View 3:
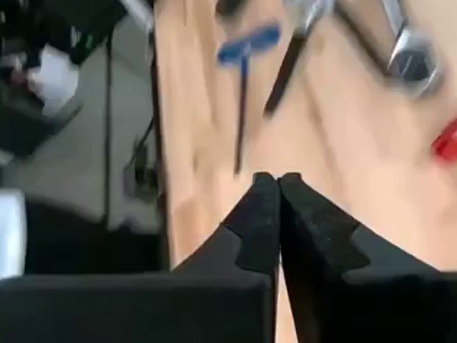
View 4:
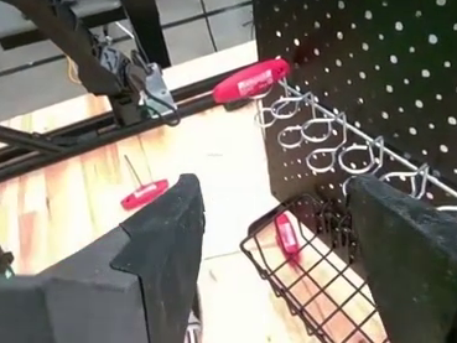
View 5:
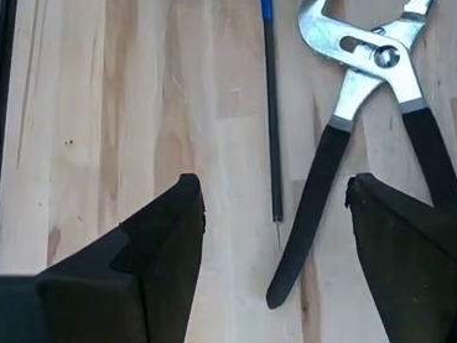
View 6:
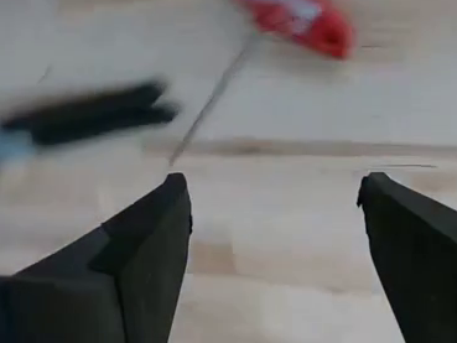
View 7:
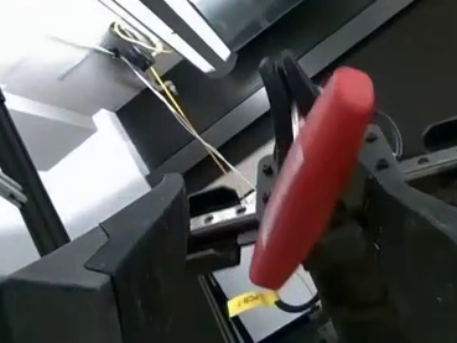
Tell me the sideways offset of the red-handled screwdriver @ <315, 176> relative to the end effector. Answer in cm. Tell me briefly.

Around 0.9 centimetres right.

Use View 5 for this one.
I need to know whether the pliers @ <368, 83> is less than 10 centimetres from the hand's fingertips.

No

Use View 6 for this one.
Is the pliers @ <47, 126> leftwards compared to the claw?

Yes

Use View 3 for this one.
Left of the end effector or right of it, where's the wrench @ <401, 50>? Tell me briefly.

Easy: right.

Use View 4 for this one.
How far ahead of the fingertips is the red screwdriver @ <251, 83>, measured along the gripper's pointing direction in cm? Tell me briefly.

Close to 26.2 centimetres.

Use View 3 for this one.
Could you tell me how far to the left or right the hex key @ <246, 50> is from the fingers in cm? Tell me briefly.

Just about 0.5 centimetres left.

